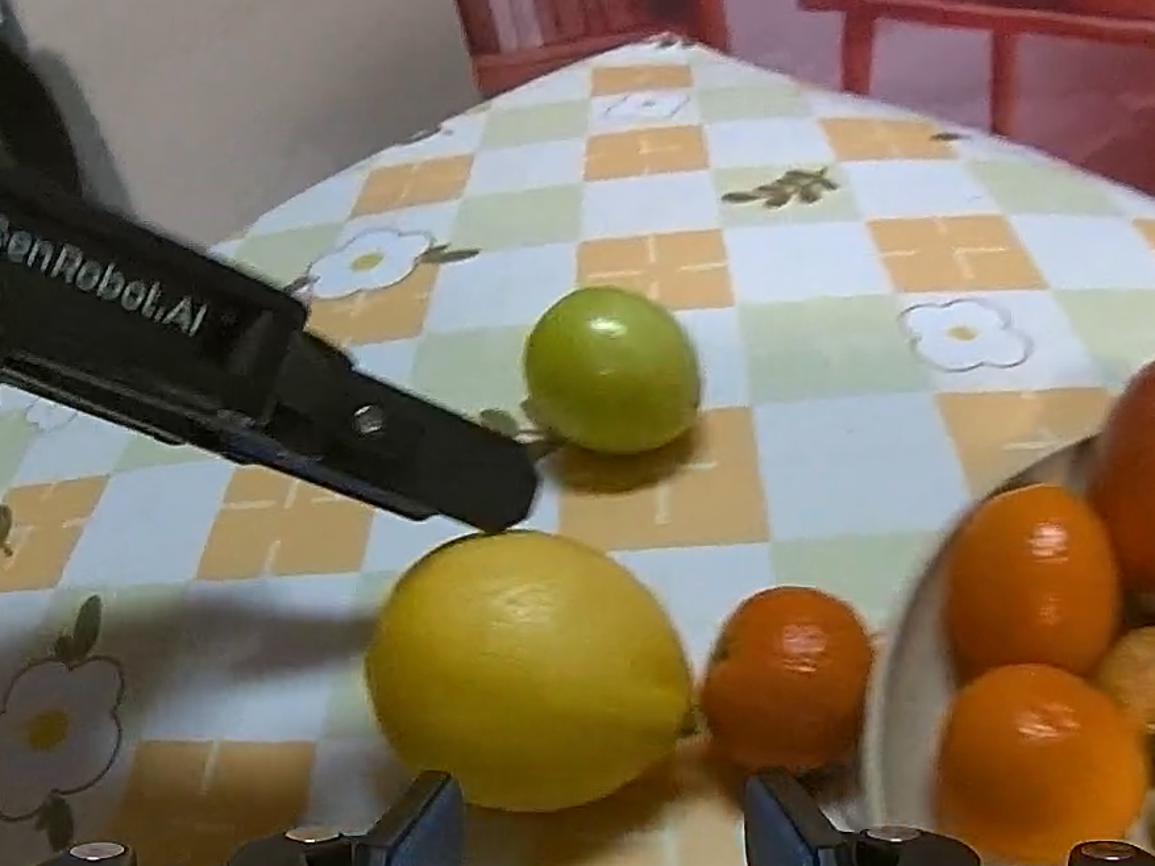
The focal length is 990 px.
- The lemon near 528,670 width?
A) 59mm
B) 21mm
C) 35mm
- A
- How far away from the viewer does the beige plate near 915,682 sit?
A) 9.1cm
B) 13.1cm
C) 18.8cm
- C
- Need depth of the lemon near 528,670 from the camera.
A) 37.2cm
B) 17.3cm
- B
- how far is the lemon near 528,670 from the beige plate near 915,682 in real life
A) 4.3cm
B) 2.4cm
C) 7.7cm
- C
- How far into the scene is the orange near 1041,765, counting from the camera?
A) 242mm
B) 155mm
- B
